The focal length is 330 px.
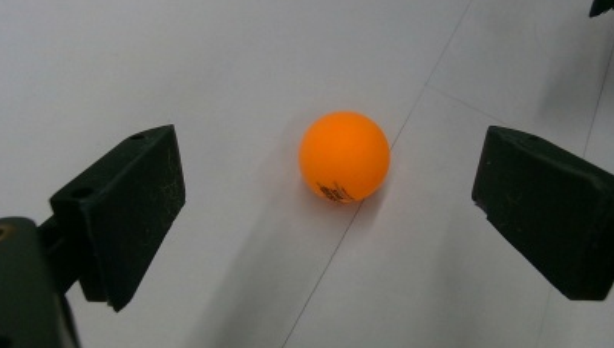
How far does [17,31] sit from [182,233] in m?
0.165

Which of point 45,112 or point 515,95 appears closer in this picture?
point 45,112

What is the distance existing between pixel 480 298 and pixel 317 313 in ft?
0.237

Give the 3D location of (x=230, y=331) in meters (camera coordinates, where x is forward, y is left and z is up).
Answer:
(0.135, 0.031, -0.064)

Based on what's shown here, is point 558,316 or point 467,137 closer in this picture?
point 558,316

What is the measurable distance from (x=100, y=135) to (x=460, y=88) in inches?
7.88

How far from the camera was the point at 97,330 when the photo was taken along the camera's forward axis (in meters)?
0.133

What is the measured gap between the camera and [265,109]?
181 millimetres

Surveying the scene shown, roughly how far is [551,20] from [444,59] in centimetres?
9.0

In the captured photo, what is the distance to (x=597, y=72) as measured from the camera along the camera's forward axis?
20.5cm

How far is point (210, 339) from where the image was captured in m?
0.134

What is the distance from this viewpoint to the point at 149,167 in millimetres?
80

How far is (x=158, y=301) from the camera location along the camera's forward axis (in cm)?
13.9

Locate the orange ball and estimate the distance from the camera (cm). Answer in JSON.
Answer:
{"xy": [345, 155], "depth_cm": 13.0}

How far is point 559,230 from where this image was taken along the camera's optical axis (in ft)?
0.232

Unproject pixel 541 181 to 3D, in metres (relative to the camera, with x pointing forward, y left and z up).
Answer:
(0.074, -0.053, -0.002)

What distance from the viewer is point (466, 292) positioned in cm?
14.7

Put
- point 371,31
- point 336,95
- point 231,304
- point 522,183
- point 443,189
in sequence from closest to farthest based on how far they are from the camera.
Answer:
point 522,183 → point 231,304 → point 443,189 → point 336,95 → point 371,31
